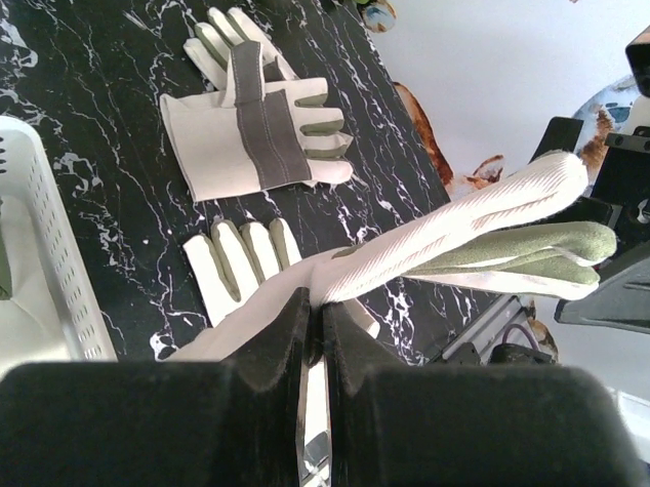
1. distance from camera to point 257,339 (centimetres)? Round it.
9 cm, roughly.
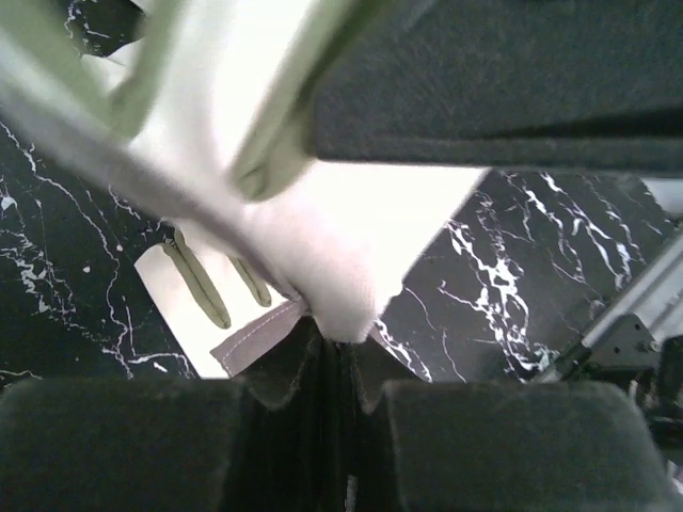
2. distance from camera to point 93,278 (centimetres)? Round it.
30 cm, roughly.
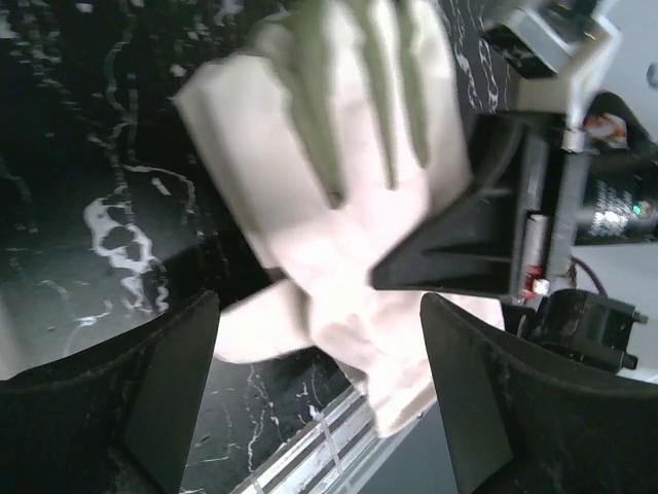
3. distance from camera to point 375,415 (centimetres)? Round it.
25 cm, roughly.
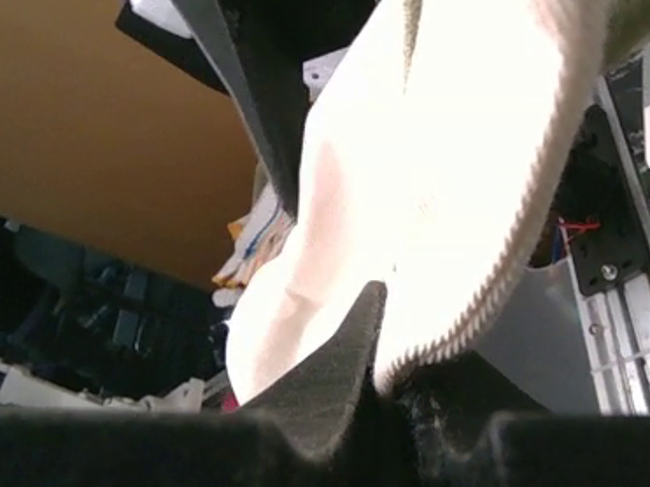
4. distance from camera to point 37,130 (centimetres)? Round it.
118 cm, roughly.
